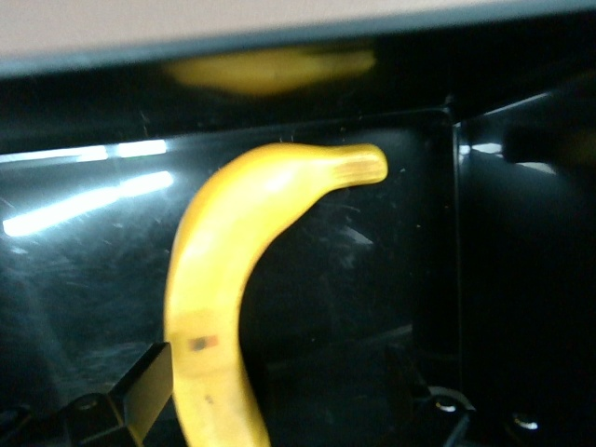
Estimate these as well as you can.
How far across, left or right, is the curved yellow banana at (253, 197) from the jaws?
0.8 centimeters left

How much higher or lower than the tool line is the curved yellow banana at (253, 197), as seen by the wrist camera?
7.6 centimeters up

